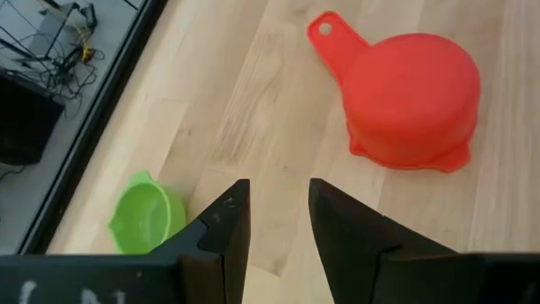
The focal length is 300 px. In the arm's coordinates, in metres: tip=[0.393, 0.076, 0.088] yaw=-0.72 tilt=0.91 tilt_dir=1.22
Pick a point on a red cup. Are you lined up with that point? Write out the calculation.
Red cup: at (411, 99)
Spot straight below the gripper: (331, 235)
Offset right in the picture ~ 0.057 m
Offset up in the picture ~ 0.055 m
Picture right, in the arm's axes = (cos(yaw), sin(yaw)) = (cos(-0.72), sin(-0.72)) = (0.752, -0.659)
Picture up, in the arm's axes = (-sin(yaw), cos(yaw)) = (0.659, 0.752)
Move = offset right * picture right + offset up * picture up = 0.057 * (0.752, -0.659) + 0.055 * (0.659, 0.752) = (0.079, 0.004) m
Goal = tip + move = (0.393, 0.076) + (0.079, 0.004) = (0.472, 0.080) m
Distance to move = sqrt(0.079**2 + 0.004**2) = 0.079 m
Lined up (within 0.02 m)? 0.079 >= 0.02, so no
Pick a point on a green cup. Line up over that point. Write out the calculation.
Green cup: at (145, 215)
Spot straight below the gripper: (331, 235)
Offset right in the picture ~ -0.142 m
Offset up in the picture ~ 0.023 m
Picture right, in the arm's axes = (cos(yaw), sin(yaw)) = (cos(-0.72), sin(-0.72)) = (0.752, -0.659)
Picture up, in the arm's axes = (-sin(yaw), cos(yaw)) = (0.659, 0.752)
Move = offset right * picture right + offset up * picture up = -0.142 * (0.752, -0.659) + 0.023 * (0.659, 0.752) = (-0.092, 0.111) m
Goal = tip + move = (0.393, 0.076) + (-0.092, 0.111) = (0.301, 0.187) m
Distance to move = sqrt((-0.092)**2 + 0.111**2) = 0.144 m
Already lined up (within 0.02 m)? 0.144 >= 0.02, so no
